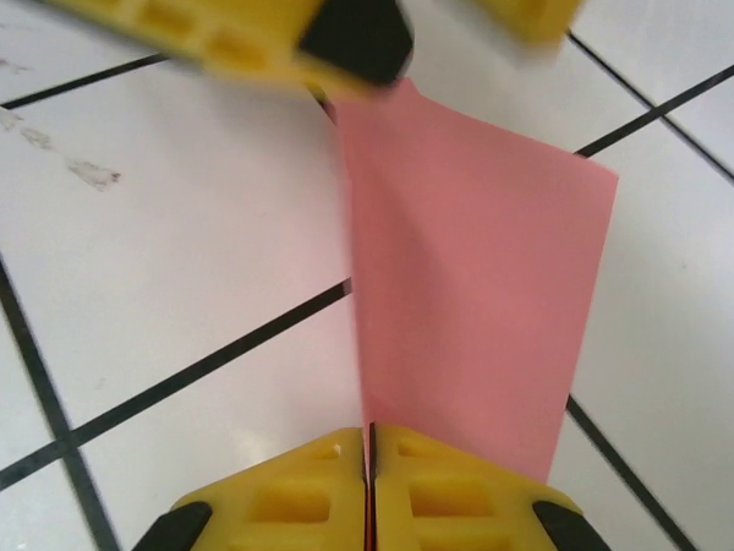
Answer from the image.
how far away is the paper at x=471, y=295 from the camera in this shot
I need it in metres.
Approximately 0.127 metres.

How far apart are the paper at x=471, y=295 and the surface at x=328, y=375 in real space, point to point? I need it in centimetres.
~4.3 centimetres

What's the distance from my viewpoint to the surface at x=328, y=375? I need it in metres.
0.114 metres or so.

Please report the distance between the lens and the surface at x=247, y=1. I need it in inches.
The surface at x=247, y=1 sits about 2.7 inches away.

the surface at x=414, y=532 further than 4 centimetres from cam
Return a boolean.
True

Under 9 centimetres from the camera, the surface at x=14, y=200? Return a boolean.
False

